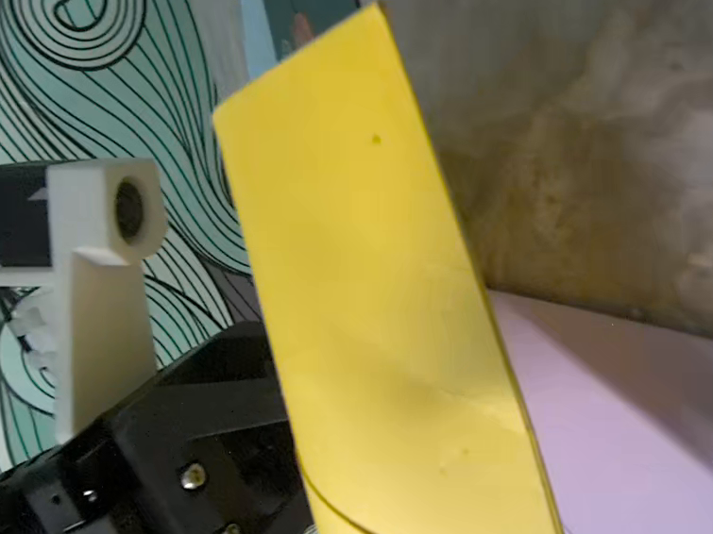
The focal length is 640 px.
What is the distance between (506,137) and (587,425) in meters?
0.058

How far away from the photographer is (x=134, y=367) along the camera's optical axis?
0.792 ft

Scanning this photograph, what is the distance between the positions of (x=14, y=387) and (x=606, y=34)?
64.5 centimetres

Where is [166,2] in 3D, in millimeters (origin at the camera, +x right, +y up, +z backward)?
(-154, 206, -553)

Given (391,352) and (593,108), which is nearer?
(593,108)

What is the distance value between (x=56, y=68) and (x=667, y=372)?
55.7 cm

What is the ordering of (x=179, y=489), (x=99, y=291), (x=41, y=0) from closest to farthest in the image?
(x=179, y=489) < (x=99, y=291) < (x=41, y=0)

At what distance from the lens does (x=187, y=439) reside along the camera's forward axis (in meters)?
0.201

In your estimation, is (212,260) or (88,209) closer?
(88,209)

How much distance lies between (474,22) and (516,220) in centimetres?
3.8

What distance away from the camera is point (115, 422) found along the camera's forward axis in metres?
0.200

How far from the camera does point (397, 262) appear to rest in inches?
4.41

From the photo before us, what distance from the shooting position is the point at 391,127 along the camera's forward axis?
106mm

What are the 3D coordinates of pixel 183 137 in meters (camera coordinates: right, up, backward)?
(-0.150, 0.109, -0.594)

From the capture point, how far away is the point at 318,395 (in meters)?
0.136

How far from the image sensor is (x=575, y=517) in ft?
0.486

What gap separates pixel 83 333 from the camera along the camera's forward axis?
223 millimetres

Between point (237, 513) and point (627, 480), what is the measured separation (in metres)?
0.129

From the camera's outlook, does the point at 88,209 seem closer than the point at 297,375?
No

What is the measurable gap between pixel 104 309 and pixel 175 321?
1.412ft

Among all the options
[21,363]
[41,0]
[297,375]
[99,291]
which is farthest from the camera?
[21,363]

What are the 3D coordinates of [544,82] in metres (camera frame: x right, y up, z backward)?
(0.033, 0.030, -0.107)

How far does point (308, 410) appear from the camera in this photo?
140mm
